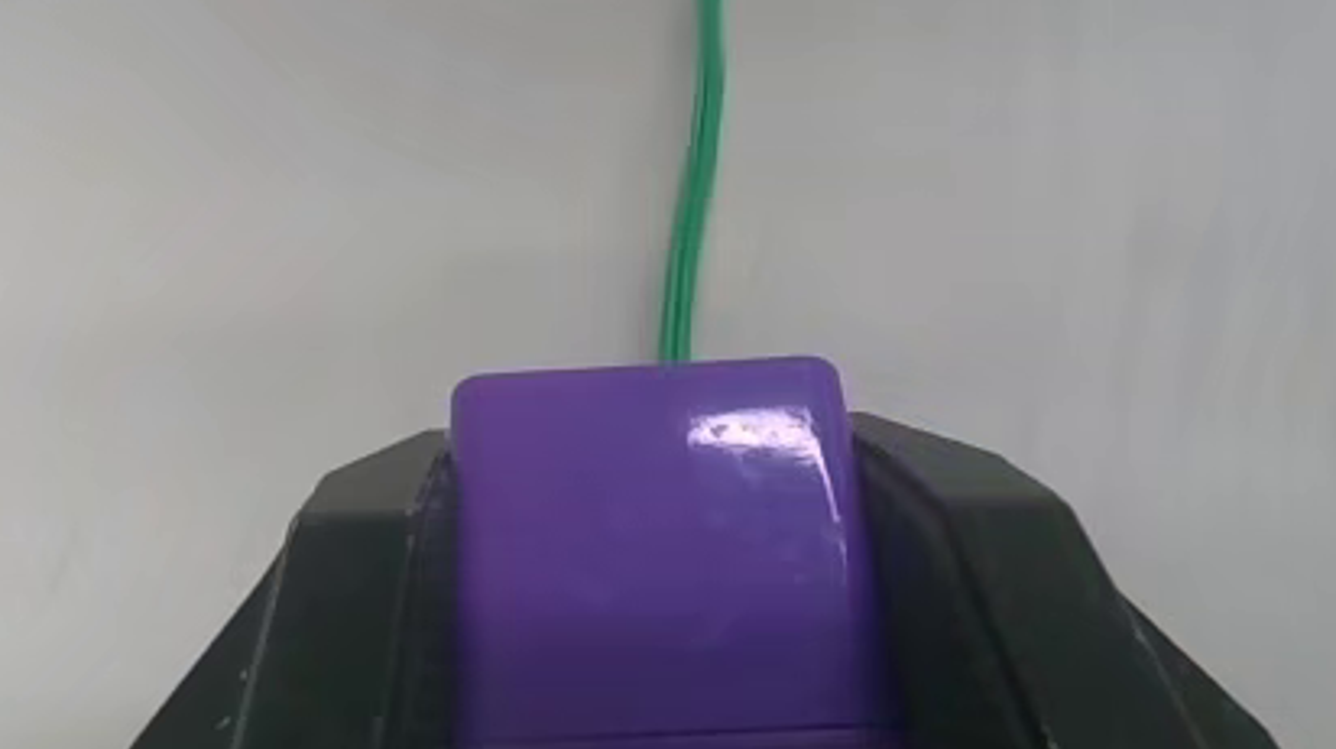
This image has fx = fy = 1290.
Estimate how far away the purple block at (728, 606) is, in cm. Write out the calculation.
Actual size ~ 2.6 cm
Edge pixels: (459, 618), (874, 601)
Size in pixels = sqrt((874 - 459)**2 + (618 - 601)**2) = 415 px
Depth = focal length * actual size / size in pixels = 1290 * 2.6 / 415 = 8.1 cm
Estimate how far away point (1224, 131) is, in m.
0.123
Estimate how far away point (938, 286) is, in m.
0.121
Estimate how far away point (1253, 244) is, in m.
0.119
